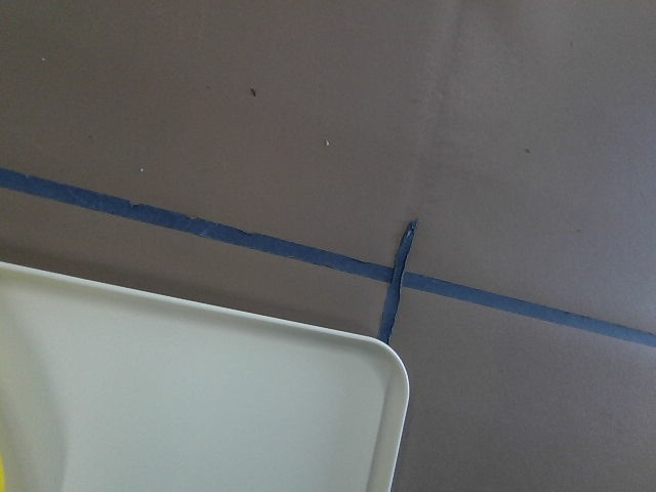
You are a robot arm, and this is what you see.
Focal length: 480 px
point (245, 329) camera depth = 28.1 centimetres.
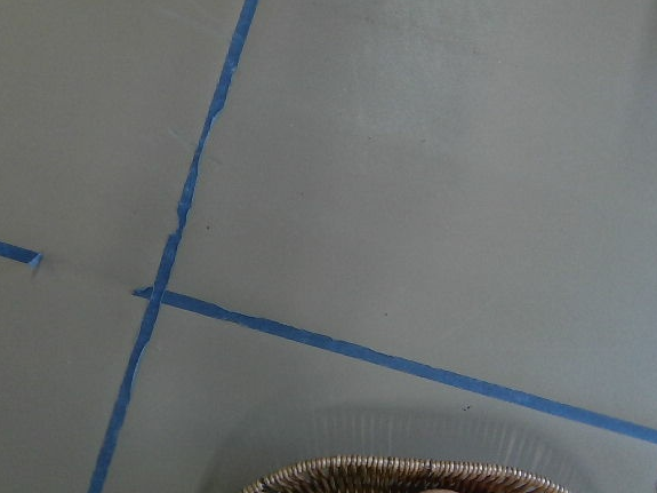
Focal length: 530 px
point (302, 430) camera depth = 38.7 centimetres.
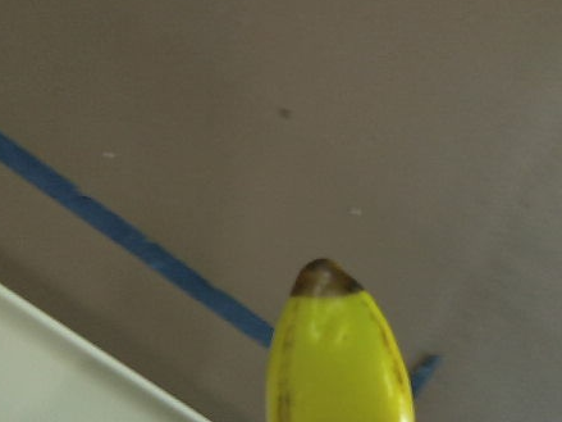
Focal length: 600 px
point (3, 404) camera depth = 24.0 centimetres.
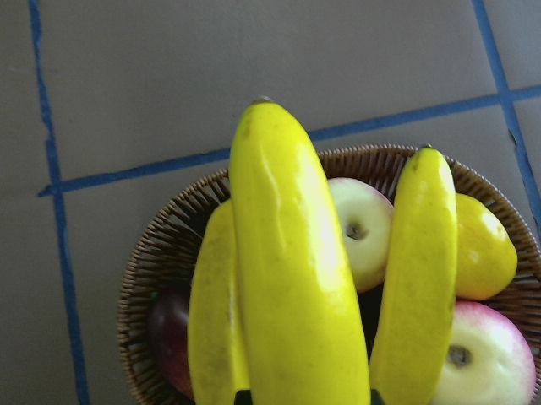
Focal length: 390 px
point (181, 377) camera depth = 26.8 centimetres.
